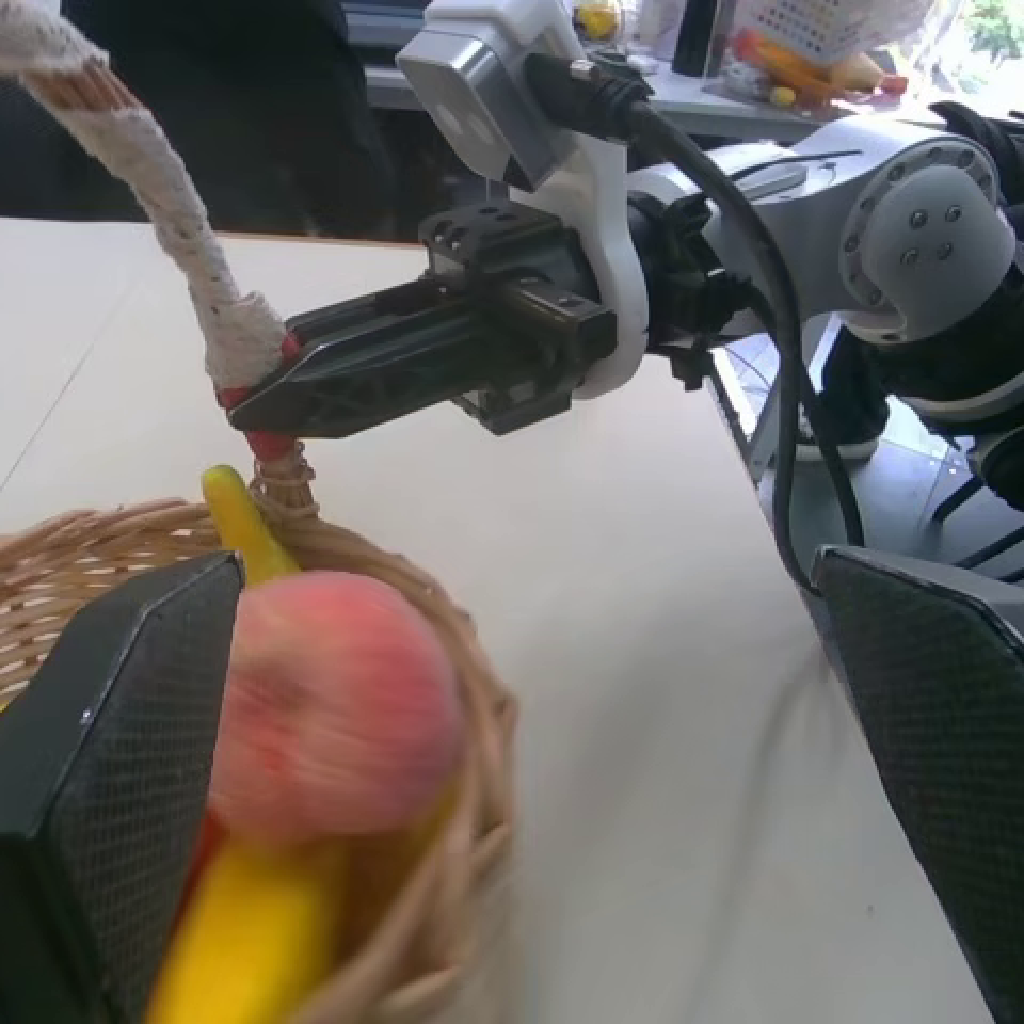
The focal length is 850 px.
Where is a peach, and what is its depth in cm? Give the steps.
Pixel: (329, 702)
Edge pixels: (325, 835), (366, 576)
Span in pixels = sqrt((366 - 325)^2 + (835 - 576)^2) = 262 px
Actual span ≈ 5.9 cm
Distance = focal length * actual span / span in pixels = 850 * 5.9 / 262 = 19.1 cm
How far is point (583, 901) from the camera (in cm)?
27.7
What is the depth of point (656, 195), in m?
0.25
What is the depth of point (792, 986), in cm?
26.0
